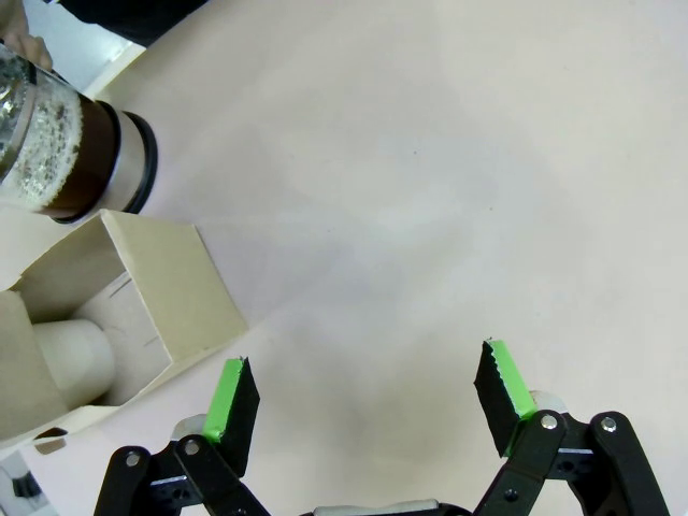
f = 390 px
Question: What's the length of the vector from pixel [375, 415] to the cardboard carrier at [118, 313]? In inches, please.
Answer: About 8.0 inches.

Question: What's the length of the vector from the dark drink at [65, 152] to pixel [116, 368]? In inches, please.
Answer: About 6.6 inches.

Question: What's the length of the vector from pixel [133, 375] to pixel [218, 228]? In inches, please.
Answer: About 5.2 inches.

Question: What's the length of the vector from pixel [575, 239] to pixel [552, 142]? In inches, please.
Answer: About 2.6 inches.

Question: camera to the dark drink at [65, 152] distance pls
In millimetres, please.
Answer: Maybe 186 millimetres.

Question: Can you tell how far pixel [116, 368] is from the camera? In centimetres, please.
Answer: About 26.2 centimetres from the camera.

